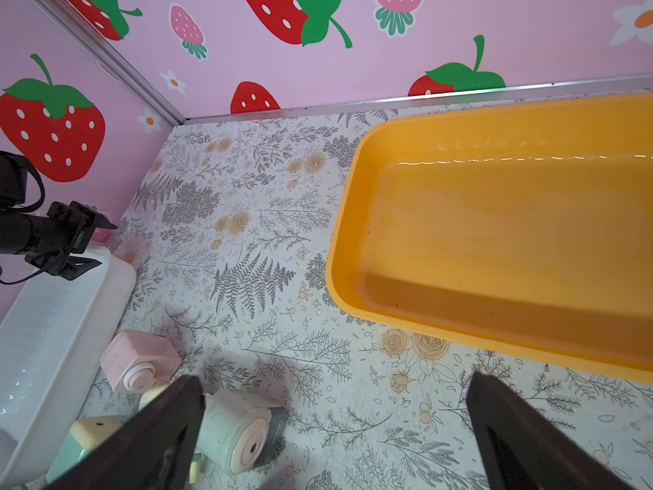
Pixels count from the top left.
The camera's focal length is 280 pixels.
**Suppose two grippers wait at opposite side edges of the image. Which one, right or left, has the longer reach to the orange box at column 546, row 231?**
left

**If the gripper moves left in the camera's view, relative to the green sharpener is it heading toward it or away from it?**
toward it

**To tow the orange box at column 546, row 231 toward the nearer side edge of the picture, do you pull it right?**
yes

